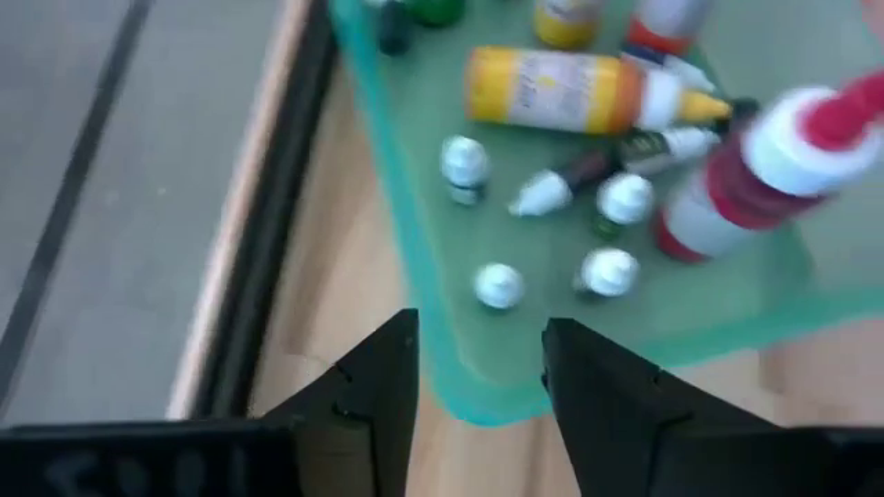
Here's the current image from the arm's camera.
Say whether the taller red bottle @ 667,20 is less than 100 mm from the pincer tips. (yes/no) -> no
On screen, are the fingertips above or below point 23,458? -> In the image, the fingertips are above point 23,458.
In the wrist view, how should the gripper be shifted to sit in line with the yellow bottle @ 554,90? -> The move is 40 mm to the right and 56 mm up.
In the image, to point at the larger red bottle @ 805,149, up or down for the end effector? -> It's up.
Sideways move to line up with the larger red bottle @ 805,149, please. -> About 89 mm to the right.
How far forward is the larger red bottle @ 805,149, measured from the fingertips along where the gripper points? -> Something like 28 mm.
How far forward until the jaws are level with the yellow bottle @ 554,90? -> Something like 123 mm.
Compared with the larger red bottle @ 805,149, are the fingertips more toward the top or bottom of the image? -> The fingertips are nearer the bottom of the image than the larger red bottle @ 805,149.
